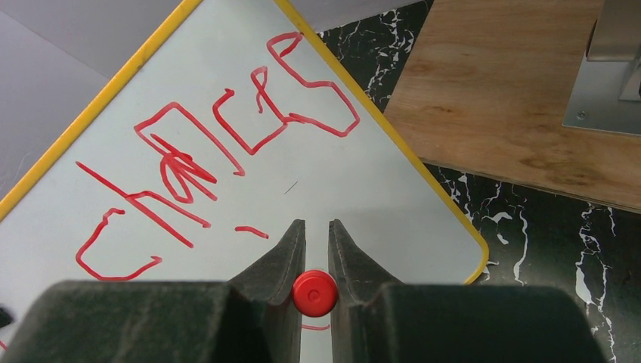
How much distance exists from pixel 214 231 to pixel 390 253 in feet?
0.411

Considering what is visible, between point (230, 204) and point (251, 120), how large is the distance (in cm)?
5.3

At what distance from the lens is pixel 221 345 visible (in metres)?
0.036

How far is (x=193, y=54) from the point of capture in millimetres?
167

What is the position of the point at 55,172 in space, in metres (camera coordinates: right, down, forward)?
(-0.139, -0.007, 0.170)

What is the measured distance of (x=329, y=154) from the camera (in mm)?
205

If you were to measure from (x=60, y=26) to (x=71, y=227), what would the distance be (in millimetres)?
606

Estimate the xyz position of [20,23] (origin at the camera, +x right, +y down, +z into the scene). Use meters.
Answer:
(-0.544, -0.293, 0.589)

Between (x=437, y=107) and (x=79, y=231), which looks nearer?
(x=79, y=231)

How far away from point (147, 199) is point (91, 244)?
0.141 feet

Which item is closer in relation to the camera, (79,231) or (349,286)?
(349,286)

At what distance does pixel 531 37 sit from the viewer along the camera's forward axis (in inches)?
13.08

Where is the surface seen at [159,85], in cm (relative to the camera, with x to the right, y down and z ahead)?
(-8.3, -5.1, 16.7)

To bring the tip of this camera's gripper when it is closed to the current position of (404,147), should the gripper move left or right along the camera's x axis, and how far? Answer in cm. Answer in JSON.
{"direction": "right", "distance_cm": 5.7}

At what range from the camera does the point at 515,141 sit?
303mm

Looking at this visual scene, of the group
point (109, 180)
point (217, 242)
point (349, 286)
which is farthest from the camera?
point (217, 242)

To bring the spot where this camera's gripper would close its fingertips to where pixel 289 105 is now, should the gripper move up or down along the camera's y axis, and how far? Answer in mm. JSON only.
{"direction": "up", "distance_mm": 65}

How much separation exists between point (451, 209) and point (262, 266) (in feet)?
0.620

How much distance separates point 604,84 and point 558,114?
0.136ft

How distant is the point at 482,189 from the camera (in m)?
0.313

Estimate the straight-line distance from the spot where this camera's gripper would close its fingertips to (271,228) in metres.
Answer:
0.070

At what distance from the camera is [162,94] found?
0.170m

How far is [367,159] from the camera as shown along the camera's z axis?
21.3 centimetres

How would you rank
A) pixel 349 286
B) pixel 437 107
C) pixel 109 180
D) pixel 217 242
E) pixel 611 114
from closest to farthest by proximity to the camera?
pixel 349 286
pixel 109 180
pixel 217 242
pixel 611 114
pixel 437 107

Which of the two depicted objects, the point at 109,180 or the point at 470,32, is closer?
the point at 109,180

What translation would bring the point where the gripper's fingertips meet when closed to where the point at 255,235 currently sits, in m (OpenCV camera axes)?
(-0.041, 0.014, 0.062)

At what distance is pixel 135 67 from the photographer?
0.161 meters
